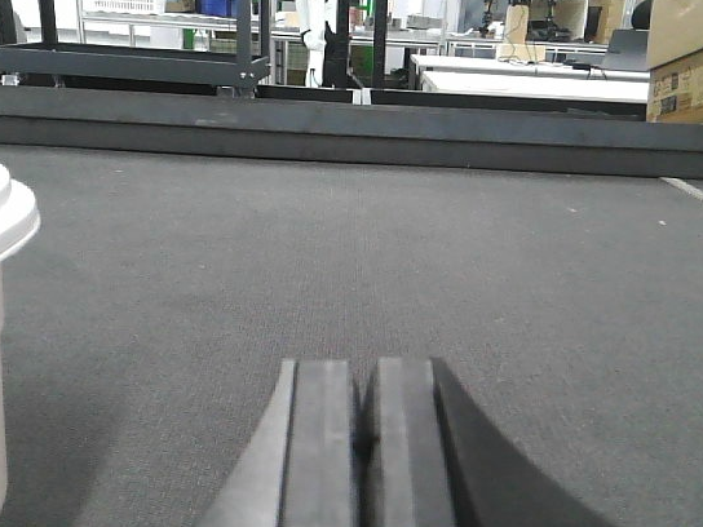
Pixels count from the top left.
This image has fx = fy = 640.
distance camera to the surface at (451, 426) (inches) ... 4
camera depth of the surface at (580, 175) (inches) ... 40
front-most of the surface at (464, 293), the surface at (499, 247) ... surface at (464, 293)
